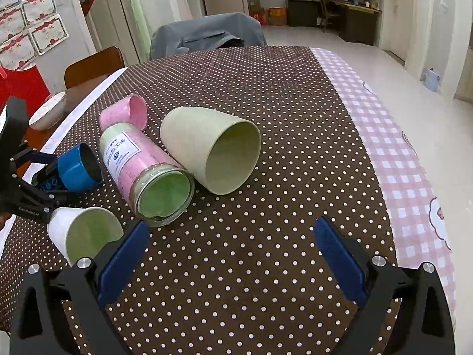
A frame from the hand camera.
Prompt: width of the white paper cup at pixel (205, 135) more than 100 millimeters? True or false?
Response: false

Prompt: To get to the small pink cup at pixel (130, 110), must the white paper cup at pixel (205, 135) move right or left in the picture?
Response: left

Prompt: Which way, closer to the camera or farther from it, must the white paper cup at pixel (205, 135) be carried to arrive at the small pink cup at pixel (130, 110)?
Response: farther

